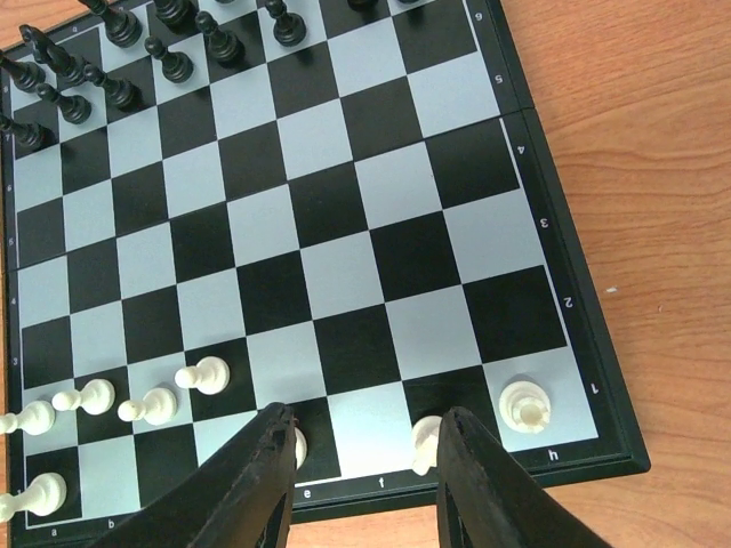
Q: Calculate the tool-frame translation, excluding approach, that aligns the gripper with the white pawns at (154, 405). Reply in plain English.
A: To center the white pawns at (154, 405) on the tool axis, the gripper moves 3.6 in to the left and 2.6 in down.
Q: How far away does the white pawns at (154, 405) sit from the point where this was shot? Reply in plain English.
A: From the lens, the white pawns at (154, 405) are about 7.5 in away.
